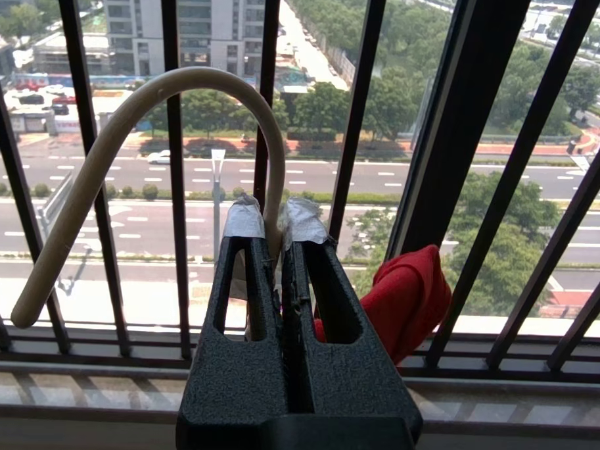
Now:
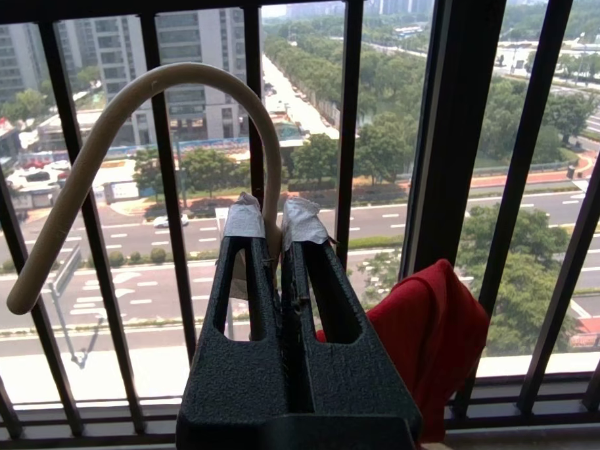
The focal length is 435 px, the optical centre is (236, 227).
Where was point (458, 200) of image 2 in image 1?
[460, 169]
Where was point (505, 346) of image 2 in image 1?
[477, 310]
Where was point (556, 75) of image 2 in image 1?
[577, 44]
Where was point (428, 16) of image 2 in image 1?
out of view
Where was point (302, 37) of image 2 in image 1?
out of view
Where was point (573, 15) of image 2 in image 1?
out of view
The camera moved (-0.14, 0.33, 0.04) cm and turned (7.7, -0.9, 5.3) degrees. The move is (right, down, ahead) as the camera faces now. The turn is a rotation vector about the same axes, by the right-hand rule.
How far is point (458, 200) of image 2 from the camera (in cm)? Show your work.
Same point in image 1: (460, 169)
Lens distortion: small
Corrected for the turn = (460, 169) rotated by (-7.7, 0.9, -5.3) degrees = (462, 207)
Parallax in y = 207 - 200 = 7 px, too small to triangulate
Depth by eye ≈ 52.2 cm
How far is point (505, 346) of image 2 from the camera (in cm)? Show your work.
Same point in image 1: (477, 310)
Lens distortion: small
Corrected for the turn = (477, 310) rotated by (-7.7, 0.9, -5.3) degrees = (504, 349)
Parallax in y = 349 - 346 = 3 px, too small to triangulate
Depth by eye ≈ 67.2 cm
